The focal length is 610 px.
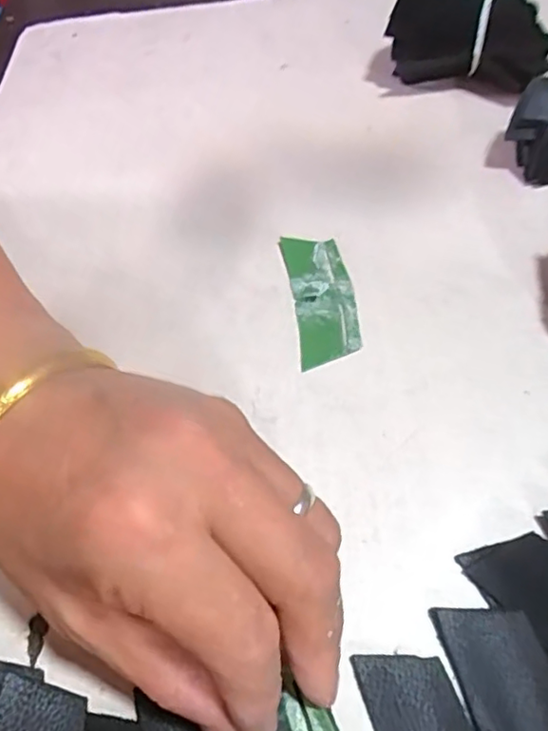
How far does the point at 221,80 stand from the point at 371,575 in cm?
31.5

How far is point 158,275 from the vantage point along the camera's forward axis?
296mm

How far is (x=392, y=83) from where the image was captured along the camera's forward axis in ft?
1.18

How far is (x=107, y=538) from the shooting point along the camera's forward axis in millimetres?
142

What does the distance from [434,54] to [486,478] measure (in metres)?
0.25

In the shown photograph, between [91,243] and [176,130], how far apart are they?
102 millimetres

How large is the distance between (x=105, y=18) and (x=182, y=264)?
0.27 m

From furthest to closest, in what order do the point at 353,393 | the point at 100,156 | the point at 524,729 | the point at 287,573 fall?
the point at 100,156, the point at 353,393, the point at 524,729, the point at 287,573

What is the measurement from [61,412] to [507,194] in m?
0.24

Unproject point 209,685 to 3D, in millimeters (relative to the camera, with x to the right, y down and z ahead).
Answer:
(-17, 87, 171)

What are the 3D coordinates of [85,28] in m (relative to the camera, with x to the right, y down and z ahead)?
(-0.139, -0.249, 0.444)

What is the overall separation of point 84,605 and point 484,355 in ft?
0.57

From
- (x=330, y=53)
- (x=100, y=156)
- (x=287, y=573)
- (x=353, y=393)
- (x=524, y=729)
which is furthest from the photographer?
(x=330, y=53)

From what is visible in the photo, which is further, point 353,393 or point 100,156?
point 100,156

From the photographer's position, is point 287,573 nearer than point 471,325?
Yes

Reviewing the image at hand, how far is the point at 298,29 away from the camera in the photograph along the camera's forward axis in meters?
0.42

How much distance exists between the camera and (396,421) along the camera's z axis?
239mm

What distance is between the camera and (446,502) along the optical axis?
219mm

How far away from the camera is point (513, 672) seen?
185mm

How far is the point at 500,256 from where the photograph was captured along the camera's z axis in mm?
278

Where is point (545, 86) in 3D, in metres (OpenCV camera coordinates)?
(0.131, -0.134, 0.285)

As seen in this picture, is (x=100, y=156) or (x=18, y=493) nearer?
(x=18, y=493)

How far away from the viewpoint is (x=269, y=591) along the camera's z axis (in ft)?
0.52
